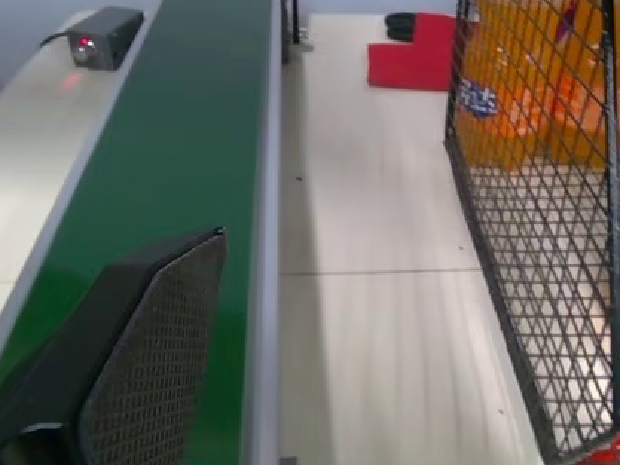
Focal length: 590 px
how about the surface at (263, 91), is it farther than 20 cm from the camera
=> yes
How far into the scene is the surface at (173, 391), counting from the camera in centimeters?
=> 8.0
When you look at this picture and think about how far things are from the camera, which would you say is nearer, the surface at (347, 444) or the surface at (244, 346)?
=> surface at (244, 346)
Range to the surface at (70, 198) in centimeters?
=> 27.0
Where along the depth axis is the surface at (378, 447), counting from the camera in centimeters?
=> 25.1
